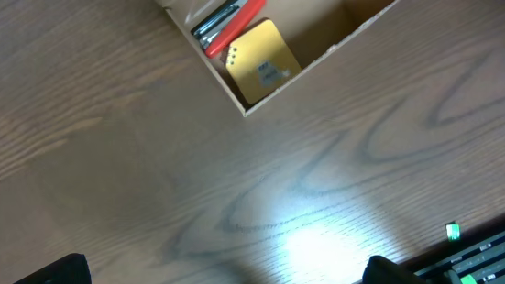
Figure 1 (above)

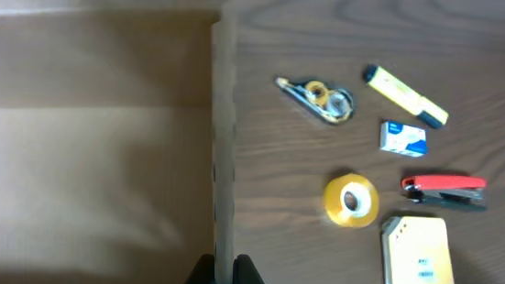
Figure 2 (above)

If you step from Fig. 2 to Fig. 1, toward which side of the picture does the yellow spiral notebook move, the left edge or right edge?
left edge
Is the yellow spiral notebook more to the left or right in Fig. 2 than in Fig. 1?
right
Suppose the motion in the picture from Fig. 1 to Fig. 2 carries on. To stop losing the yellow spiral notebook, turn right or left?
right
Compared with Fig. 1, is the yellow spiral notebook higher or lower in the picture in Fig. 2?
lower
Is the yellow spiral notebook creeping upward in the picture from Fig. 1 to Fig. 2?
no
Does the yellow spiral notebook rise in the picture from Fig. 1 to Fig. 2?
no
